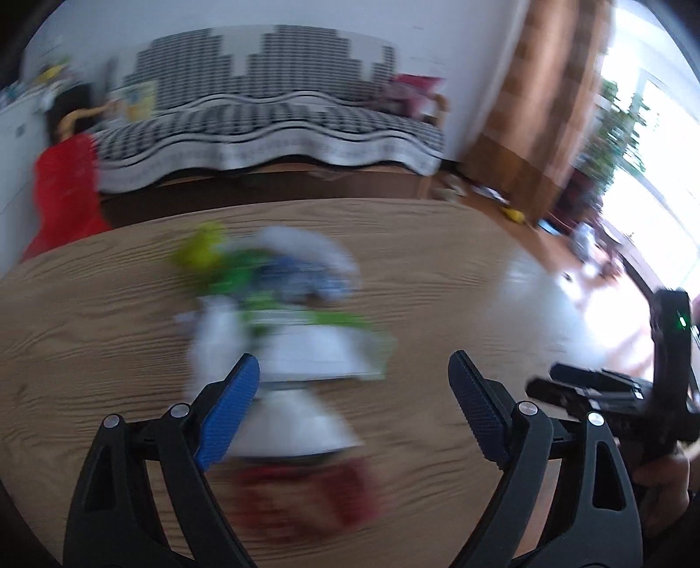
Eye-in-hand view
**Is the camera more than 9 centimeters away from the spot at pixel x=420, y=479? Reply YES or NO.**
YES

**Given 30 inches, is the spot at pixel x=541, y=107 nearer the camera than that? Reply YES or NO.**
NO

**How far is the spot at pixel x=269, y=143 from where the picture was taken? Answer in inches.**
31.8 inches

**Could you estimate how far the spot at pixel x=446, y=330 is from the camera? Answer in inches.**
11.8 inches

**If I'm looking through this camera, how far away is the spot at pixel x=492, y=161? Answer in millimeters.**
1823 millimeters

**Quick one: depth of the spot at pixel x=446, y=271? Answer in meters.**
0.378 meters

